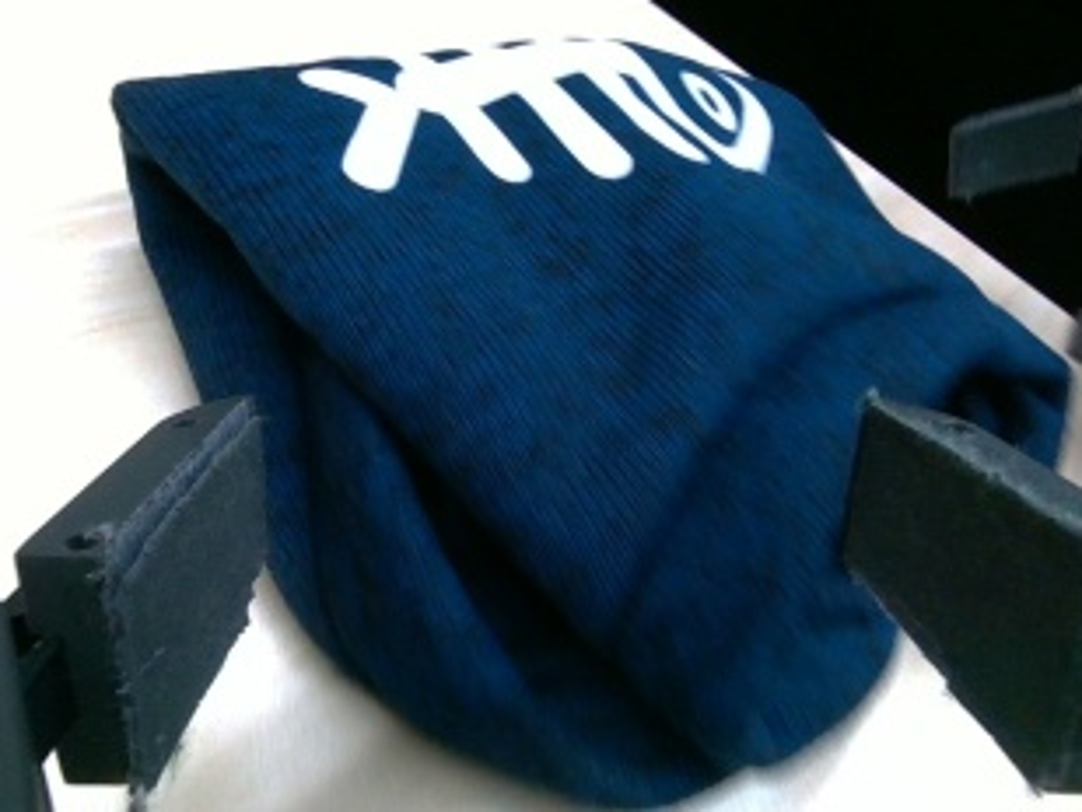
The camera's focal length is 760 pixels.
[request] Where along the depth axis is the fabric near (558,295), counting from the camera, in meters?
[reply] About 0.141 meters.
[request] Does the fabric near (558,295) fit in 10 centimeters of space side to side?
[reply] No.
